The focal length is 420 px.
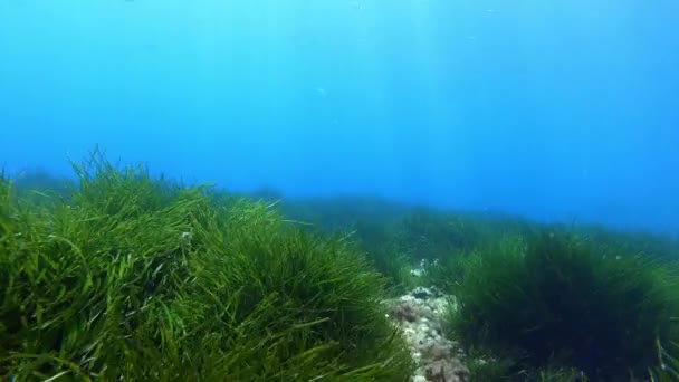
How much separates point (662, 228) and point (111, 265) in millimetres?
18923

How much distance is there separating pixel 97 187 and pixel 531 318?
12.9ft

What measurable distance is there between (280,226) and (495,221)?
29.2ft

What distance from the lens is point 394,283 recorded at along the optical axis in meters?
5.39

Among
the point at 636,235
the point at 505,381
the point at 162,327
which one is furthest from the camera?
the point at 636,235

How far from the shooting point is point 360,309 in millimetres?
2734

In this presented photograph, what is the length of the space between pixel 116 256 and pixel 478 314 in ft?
9.92

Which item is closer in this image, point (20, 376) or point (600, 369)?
point (20, 376)

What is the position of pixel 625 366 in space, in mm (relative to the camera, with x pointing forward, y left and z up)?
(3418, -2312, -1420)

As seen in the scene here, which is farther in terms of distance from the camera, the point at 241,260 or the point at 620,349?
the point at 620,349

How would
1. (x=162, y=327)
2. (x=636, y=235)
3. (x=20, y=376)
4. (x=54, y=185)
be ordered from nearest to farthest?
1. (x=20, y=376)
2. (x=162, y=327)
3. (x=54, y=185)
4. (x=636, y=235)

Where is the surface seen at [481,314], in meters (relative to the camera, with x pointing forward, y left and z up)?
(3.87, -1.30, -1.13)

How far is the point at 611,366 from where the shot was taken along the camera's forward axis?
11.3 ft

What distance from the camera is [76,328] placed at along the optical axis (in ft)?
5.73

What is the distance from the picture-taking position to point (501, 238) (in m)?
5.83

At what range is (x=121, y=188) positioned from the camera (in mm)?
3633

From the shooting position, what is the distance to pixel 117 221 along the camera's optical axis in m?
3.20

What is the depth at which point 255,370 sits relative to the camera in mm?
1629

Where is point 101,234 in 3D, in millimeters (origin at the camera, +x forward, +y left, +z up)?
(2537, 1429, -258)

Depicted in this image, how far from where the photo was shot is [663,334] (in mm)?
3559

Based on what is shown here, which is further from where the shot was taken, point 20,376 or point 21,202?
point 21,202

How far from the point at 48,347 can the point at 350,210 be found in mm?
11824

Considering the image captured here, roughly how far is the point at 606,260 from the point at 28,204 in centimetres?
479
